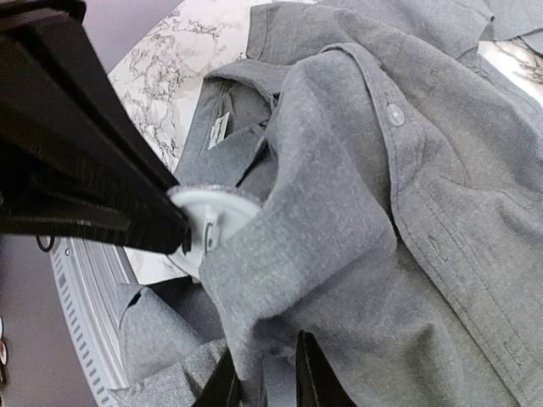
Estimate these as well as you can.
Prompt: How much do the fingers need to go left or right to get in line with the brooch at (213, 219)?
Response: left by 1.5 centimeters

Prompt: Need the vertical delta between the gripper's pointing axis and the brooch at (213, 219) in tool coordinates.
Response: up by 5.0 centimeters

Prompt: Compute the distance along the gripper's forward axis from the finger tips to the brooch at (213, 219).
Response: around 0.5 centimeters

